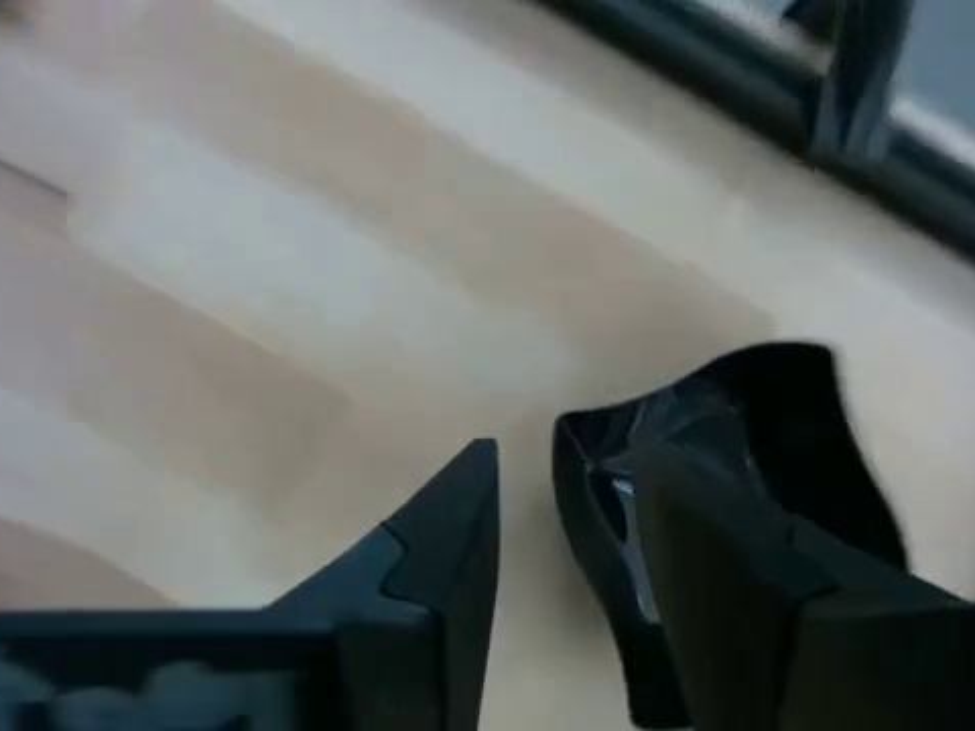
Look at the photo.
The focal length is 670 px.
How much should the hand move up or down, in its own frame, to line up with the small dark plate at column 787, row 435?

1.1 inches down

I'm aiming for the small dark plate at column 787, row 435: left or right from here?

right

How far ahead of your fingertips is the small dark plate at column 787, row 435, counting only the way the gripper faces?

2.6 inches

